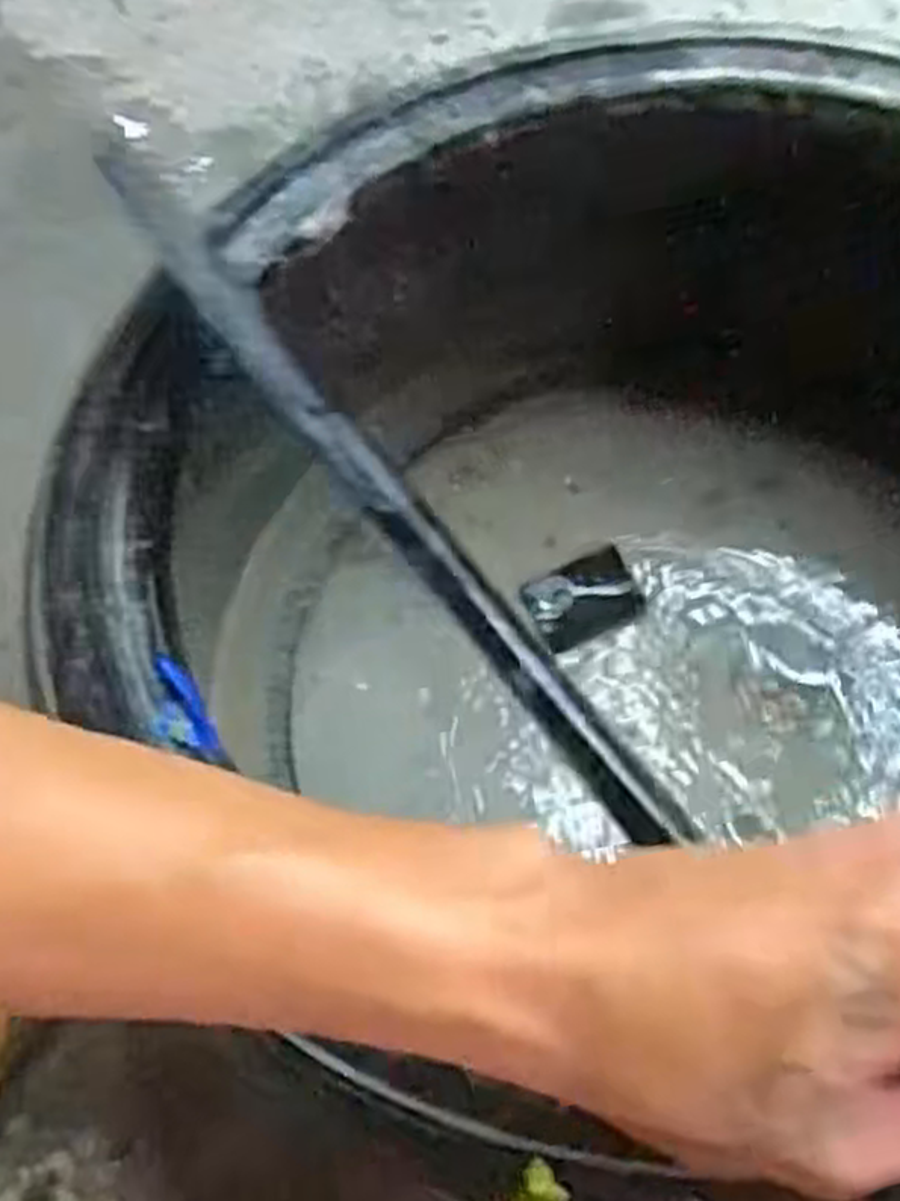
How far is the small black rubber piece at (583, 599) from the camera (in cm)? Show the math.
Opposite edges: (534, 623), (633, 574)
Physical size ≈ 7.3 cm
Apparent size = √((633 − 534)² + (623 − 574)²) = 110 px
Focal length ≈ 1170 px
Distance = focal length × physical size ÷ apparent size = 1170 × 7.3 ÷ 110 = 77.6 cm
